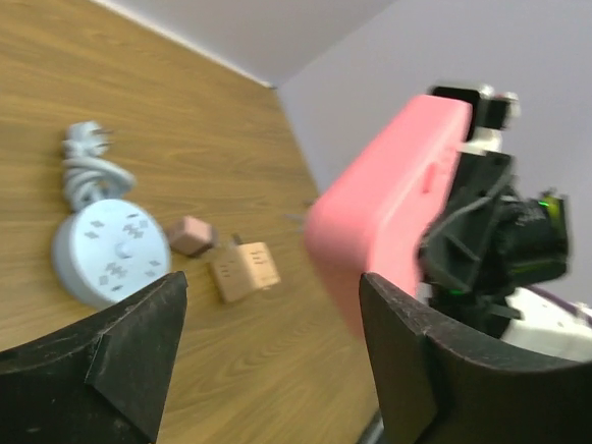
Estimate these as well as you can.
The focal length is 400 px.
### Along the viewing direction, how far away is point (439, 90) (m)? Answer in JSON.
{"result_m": 0.317}

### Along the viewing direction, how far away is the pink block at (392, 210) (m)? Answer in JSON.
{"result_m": 0.156}

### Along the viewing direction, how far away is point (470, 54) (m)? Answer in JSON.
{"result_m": 0.793}

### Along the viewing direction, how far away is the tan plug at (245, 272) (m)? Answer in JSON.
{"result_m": 0.466}

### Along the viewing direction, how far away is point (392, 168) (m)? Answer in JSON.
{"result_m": 0.169}

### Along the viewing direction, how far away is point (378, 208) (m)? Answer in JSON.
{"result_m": 0.153}

